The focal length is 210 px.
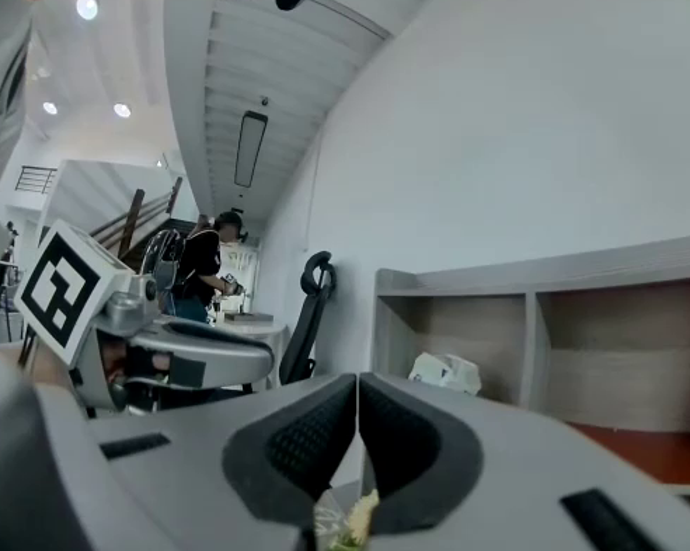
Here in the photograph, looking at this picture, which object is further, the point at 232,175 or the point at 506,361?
the point at 232,175

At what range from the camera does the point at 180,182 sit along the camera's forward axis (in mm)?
4757

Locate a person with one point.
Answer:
(202, 269)

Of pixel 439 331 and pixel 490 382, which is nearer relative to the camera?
pixel 490 382

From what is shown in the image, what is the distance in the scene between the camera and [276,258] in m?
2.36

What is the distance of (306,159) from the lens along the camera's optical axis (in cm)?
195.6

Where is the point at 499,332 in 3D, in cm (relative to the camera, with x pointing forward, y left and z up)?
(32.8, -27.9, -10.7)

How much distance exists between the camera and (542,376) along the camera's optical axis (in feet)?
0.69

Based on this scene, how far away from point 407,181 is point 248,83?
1733 millimetres

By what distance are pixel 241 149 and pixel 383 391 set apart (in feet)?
7.09

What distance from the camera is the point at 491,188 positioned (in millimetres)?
366

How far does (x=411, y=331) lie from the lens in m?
0.50

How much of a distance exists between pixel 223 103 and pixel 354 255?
1954 millimetres

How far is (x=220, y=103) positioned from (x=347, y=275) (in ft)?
6.59

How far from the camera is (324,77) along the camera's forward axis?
1.26 m

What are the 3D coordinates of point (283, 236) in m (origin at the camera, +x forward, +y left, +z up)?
(2.196, 0.649, 0.413)

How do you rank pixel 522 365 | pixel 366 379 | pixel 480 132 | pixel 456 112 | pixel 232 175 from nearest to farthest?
pixel 366 379, pixel 522 365, pixel 480 132, pixel 456 112, pixel 232 175

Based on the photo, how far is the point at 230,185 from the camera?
110.52 inches
